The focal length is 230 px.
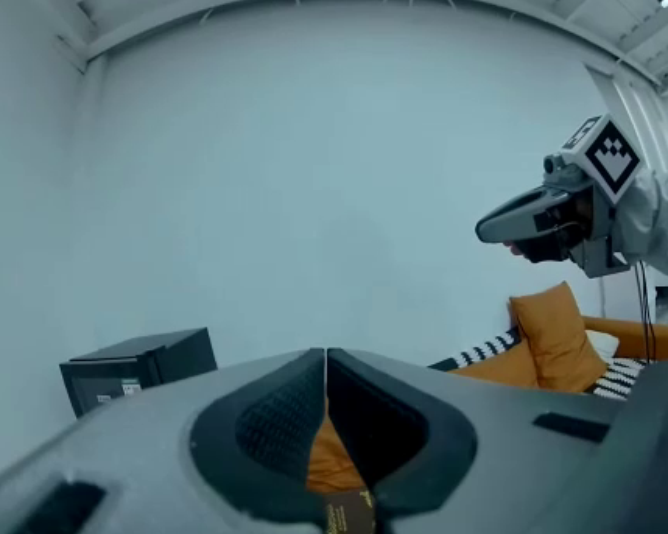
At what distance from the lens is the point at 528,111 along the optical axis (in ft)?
3.467

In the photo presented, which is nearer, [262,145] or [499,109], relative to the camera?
[262,145]

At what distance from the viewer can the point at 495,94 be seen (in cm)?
102.9

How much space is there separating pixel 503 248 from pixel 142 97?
1999mm

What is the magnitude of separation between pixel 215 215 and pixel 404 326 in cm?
88.5

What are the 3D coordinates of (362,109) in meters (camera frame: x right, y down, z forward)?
(0.137, -0.721, 0.935)

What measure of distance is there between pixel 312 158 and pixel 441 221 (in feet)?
2.043

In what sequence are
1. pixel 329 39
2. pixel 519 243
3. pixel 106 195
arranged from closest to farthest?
pixel 519 243, pixel 106 195, pixel 329 39

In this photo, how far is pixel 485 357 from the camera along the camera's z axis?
3.044 feet

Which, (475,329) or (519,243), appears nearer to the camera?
(519,243)

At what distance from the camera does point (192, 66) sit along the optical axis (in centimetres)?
84.4

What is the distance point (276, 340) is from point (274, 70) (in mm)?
1244

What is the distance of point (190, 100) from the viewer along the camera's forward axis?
846 millimetres

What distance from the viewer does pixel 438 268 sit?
0.961m

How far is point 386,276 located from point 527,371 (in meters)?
0.737

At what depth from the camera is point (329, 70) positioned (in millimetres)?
921

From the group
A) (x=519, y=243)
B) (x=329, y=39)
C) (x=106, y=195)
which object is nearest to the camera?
(x=519, y=243)

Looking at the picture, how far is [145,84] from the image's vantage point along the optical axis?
0.813 meters

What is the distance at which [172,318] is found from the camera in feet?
2.745

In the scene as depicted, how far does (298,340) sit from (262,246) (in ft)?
1.274

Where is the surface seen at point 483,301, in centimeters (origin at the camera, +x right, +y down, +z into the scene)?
(68.1, 16.9, 98.5)

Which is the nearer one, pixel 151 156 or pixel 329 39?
pixel 151 156

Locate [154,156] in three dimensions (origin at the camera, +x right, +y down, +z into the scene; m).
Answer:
(-0.818, -0.486, 0.828)
